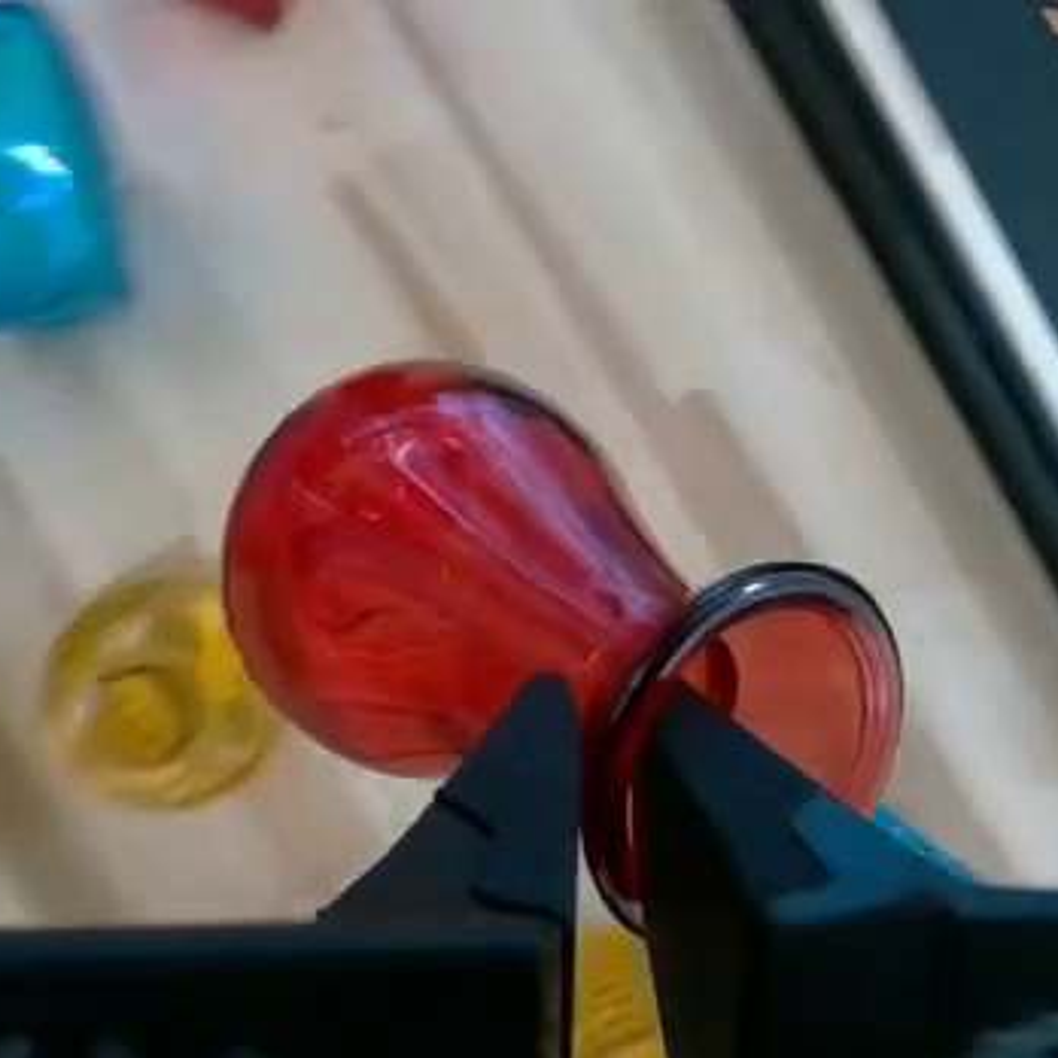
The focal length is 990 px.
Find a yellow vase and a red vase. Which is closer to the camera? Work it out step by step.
Yellow vase: pixel (159, 715), depth ≈ 22.7 cm
Red vase: pixel (369, 606), depth ≈ 12.3 cm
Depths: 12.3 < 22.7
Closer to the camera: red vase
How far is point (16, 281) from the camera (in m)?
0.22
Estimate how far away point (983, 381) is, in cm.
32.9
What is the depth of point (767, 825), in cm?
6.9
